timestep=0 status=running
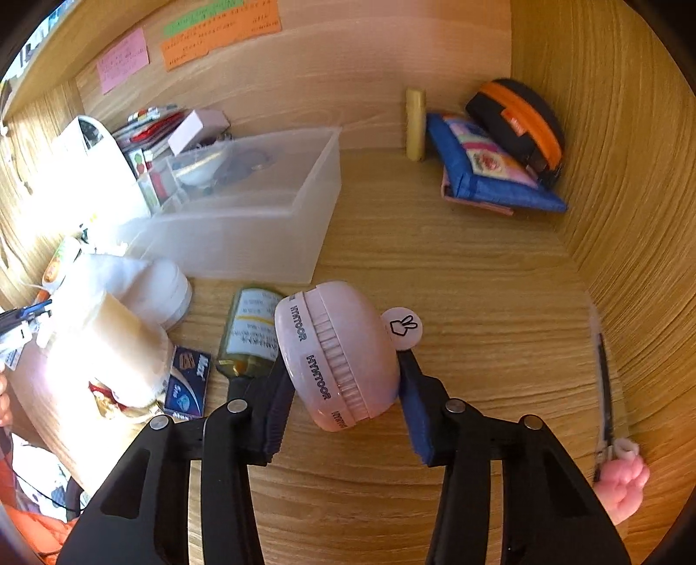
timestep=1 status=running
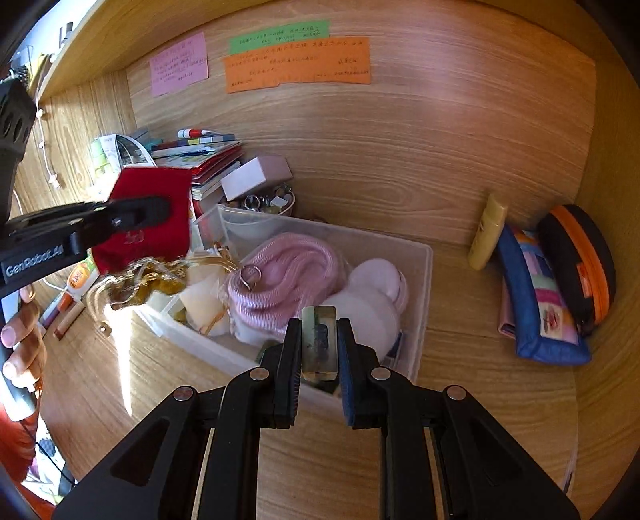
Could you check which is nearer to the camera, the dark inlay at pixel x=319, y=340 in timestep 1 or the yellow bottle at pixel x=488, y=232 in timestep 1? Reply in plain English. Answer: the dark inlay
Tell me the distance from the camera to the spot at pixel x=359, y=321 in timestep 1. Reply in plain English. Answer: About 6.9 in.
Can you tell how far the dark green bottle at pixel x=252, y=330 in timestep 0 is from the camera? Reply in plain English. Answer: I'd say 5.3 in.
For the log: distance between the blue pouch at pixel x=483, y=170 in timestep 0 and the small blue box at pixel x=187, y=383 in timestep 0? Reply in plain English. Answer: It comes to 11.1 in.
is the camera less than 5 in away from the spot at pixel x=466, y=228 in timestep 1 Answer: No.
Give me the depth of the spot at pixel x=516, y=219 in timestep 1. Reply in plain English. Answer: 10.1 in from the camera.
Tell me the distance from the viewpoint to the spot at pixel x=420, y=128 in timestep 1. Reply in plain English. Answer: The spot at pixel x=420, y=128 in timestep 1 sits about 9.5 in away.
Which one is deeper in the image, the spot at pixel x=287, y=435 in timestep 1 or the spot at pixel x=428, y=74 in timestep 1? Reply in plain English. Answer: The more distant is the spot at pixel x=428, y=74 in timestep 1.
